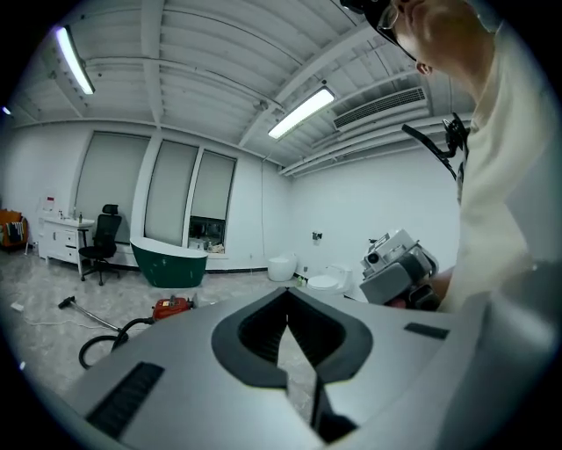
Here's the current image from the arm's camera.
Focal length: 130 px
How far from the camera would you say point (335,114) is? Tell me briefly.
The camera sees point (335,114) at a depth of 1.61 m.
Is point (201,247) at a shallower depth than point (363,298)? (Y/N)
N
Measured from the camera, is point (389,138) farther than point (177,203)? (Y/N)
N
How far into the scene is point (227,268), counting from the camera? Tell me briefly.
Seen from the camera, point (227,268) lies at a depth of 2.66 m.
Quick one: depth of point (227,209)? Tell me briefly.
Point (227,209) is at a depth of 2.73 m.
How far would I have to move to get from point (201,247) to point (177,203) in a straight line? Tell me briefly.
The real-world distance between point (201,247) and point (177,203) is approximately 1.01 m.
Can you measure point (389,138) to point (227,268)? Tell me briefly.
The distance separating point (389,138) and point (227,268) is roughly 3.64 m.
